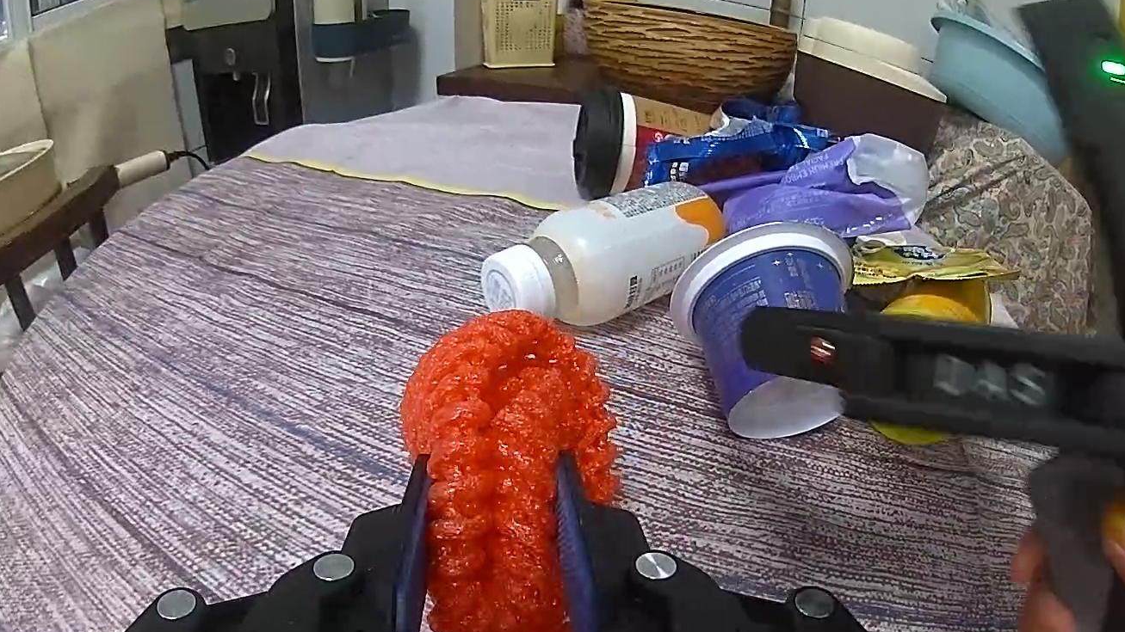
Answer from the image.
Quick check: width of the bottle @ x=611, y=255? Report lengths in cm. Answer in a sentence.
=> For the bottle @ x=611, y=255, the width is 5.6cm.
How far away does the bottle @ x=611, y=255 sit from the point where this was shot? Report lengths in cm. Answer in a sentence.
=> The distance from the camera to the bottle @ x=611, y=255 is 24.0cm.
